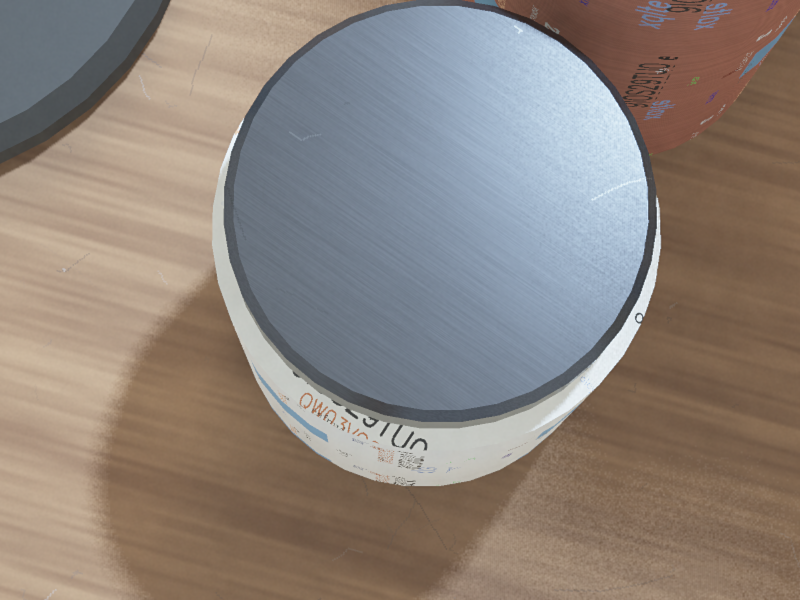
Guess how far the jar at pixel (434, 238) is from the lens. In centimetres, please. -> Its depth is about 34.0 centimeters.
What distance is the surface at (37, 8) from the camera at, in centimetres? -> Roughly 44.8 centimeters from the viewpoint.
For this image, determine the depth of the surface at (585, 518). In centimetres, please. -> Estimated at 44.7 centimeters.
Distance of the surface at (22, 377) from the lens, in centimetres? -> The surface at (22, 377) sits about 45.0 centimeters away.
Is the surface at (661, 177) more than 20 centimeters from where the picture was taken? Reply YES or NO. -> YES.
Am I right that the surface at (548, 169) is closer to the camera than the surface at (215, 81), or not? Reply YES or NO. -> YES.
